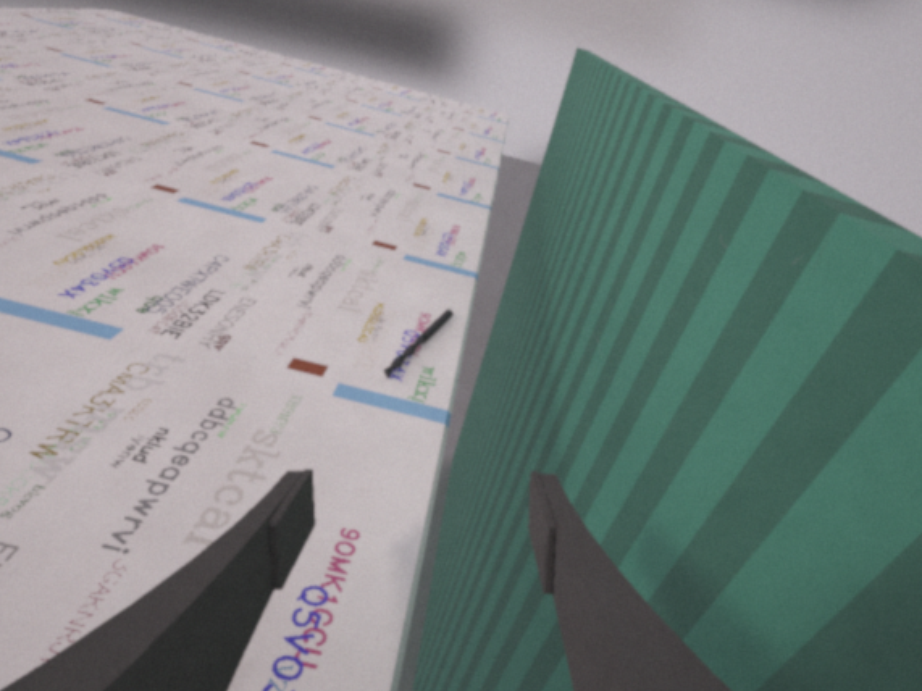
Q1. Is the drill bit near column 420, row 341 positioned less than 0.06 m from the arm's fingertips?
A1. no

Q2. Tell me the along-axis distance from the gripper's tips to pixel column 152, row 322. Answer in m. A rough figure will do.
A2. To be level with pixel column 152, row 322, the gripper must still advance 0.11 m.

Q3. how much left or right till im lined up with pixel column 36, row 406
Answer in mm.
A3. To be in line with pixel column 36, row 406, the fingertips should slide 138 mm left.

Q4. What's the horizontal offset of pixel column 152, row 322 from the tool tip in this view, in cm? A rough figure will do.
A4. Taken left-right from the claw, pixel column 152, row 322 is located 13 cm left.

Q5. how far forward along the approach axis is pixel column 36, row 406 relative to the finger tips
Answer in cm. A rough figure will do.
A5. The remaining forward travel before the fingers are even with pixel column 36, row 406 is 5 cm.

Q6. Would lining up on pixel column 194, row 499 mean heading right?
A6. no

